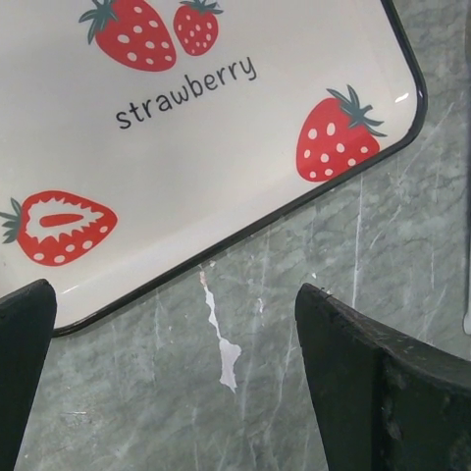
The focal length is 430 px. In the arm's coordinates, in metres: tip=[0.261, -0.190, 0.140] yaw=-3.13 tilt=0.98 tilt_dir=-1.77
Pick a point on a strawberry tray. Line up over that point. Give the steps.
Strawberry tray: pixel (109, 130)
Where the gripper would land: (120, 275)
Error right in the image ~ -0.009 m
Error up in the image ~ 0.093 m
Image right, in the arm's axes = (cos(yaw), sin(yaw)) = (cos(-3.13), sin(-3.13)) = (-1.000, -0.012)
Image up, in the arm's axes = (-sin(yaw), cos(yaw)) = (0.012, -1.000)
Move = error right * image right + error up * image up = -0.009 * (-1.000, -0.012) + 0.093 * (0.012, -1.000) = (0.010, -0.093) m
Target = tip + move = (0.261, -0.190) + (0.010, -0.093) = (0.271, -0.283) m
Distance to move = sqrt(0.010**2 + (-0.093)**2) = 0.094 m
Lined up already (within 0.02 m)? 0.094 >= 0.02, so no
